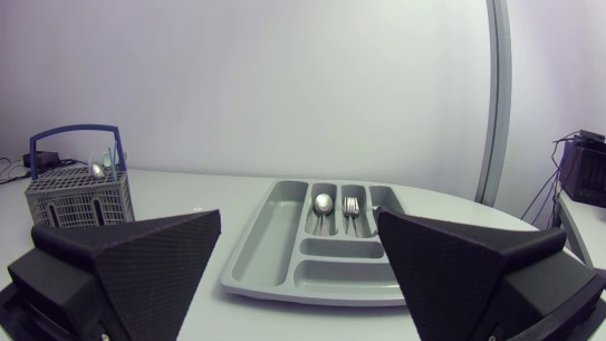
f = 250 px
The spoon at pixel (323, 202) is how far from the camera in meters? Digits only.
0.56
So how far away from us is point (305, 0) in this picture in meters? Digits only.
0.66
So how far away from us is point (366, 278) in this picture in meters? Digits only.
0.33
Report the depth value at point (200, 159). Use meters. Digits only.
0.80
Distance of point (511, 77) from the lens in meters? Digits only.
0.48
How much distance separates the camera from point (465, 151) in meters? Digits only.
0.81
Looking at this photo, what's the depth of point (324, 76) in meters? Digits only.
0.74
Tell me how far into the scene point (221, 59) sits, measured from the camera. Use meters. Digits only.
0.72
